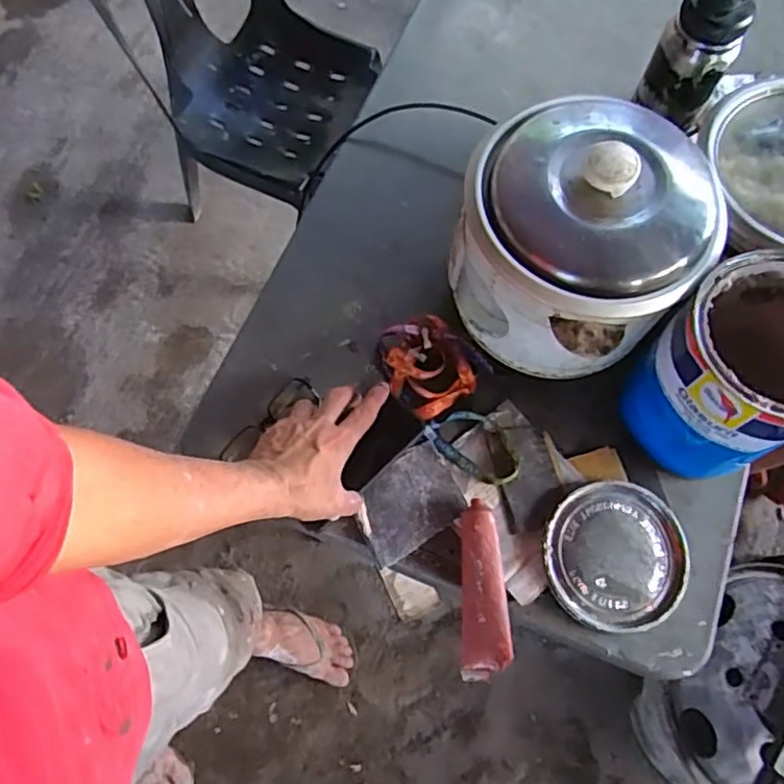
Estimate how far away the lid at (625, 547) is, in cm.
66.5
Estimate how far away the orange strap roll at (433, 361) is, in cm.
72.5
